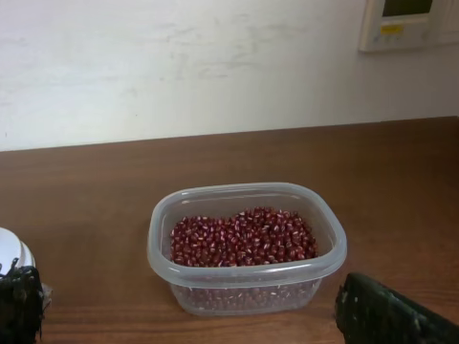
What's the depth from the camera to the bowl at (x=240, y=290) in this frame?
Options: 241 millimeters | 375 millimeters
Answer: 241 millimeters
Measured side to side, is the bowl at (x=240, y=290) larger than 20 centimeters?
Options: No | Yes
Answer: No
